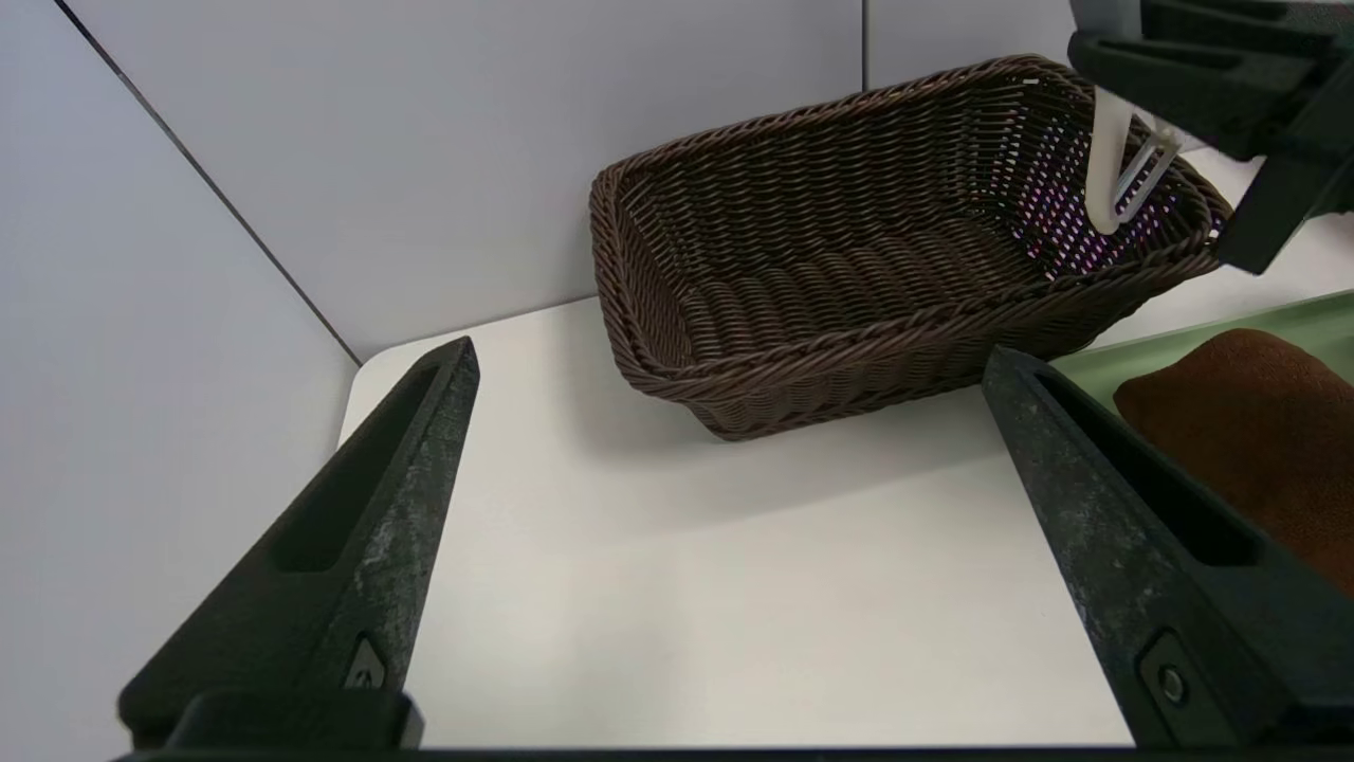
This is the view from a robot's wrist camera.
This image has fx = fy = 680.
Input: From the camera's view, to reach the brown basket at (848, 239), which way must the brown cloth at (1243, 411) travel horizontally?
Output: Left
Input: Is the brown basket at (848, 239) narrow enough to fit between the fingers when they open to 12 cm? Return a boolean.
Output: False
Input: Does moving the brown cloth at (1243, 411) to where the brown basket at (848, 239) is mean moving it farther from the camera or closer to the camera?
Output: Farther
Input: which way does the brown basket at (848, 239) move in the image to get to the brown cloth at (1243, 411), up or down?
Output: Down
